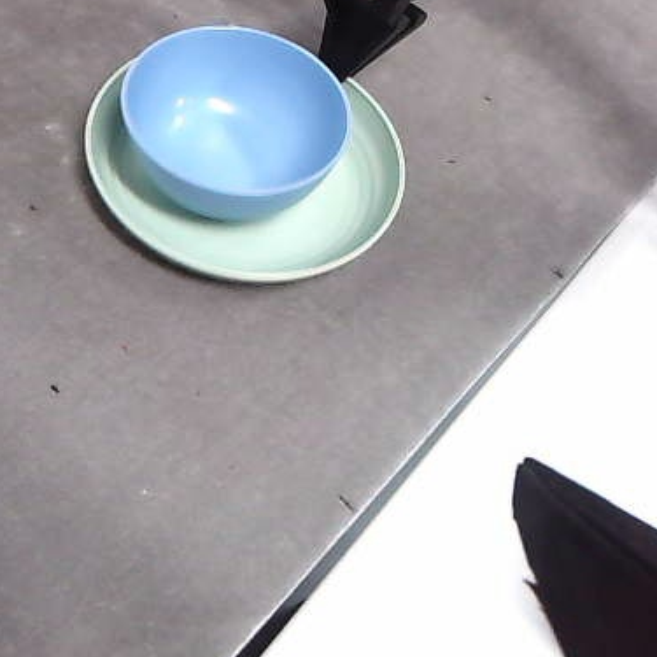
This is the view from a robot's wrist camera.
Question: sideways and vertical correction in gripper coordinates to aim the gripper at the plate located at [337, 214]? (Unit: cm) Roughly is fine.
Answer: It's 7 cm right and 6 cm down.

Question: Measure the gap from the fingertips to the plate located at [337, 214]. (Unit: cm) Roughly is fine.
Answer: My estimate: 39 cm.

